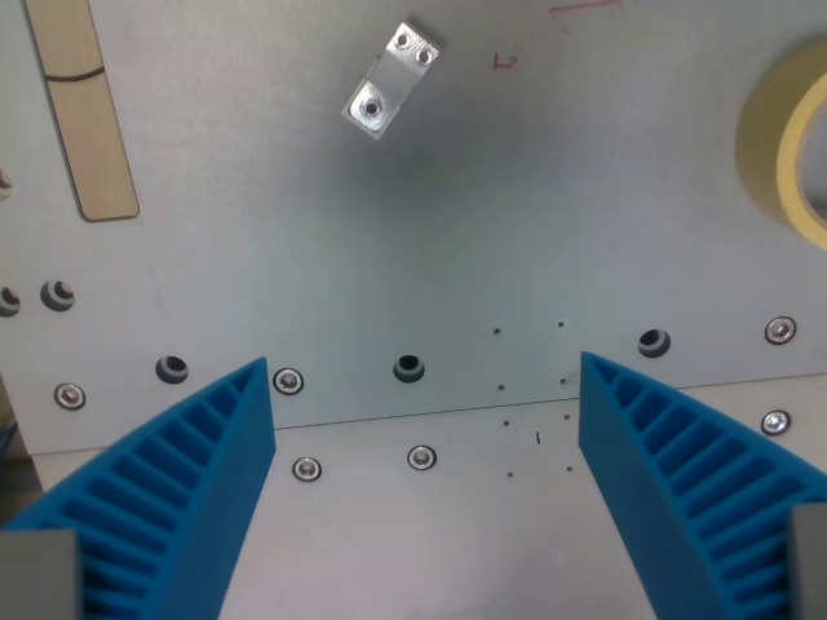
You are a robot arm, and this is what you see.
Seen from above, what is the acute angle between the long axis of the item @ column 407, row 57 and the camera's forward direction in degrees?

39

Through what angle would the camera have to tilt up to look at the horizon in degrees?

67

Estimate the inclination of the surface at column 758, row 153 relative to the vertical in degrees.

0

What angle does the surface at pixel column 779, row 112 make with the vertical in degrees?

1

